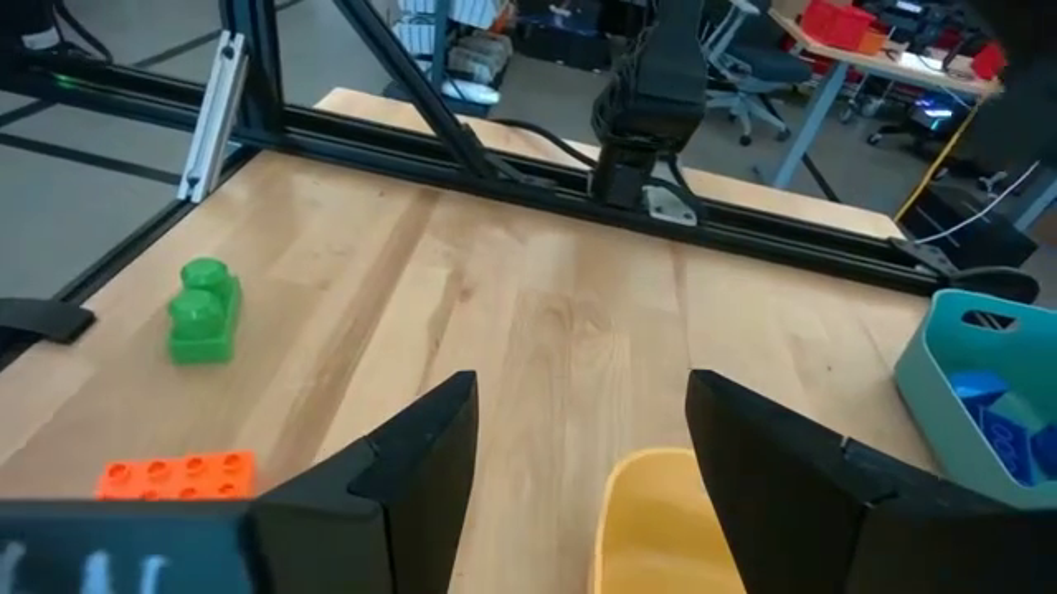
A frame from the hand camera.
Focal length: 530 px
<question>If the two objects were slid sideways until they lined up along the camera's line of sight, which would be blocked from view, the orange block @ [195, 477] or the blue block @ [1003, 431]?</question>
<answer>the blue block</answer>
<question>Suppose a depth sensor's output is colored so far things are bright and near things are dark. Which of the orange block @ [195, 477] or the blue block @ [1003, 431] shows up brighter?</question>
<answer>the blue block</answer>
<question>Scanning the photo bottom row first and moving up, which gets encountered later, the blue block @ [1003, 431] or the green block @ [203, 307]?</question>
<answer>the green block</answer>
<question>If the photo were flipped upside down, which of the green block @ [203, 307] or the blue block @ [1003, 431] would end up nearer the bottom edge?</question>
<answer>the green block</answer>
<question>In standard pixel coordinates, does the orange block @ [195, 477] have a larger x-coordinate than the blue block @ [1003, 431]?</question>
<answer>no</answer>
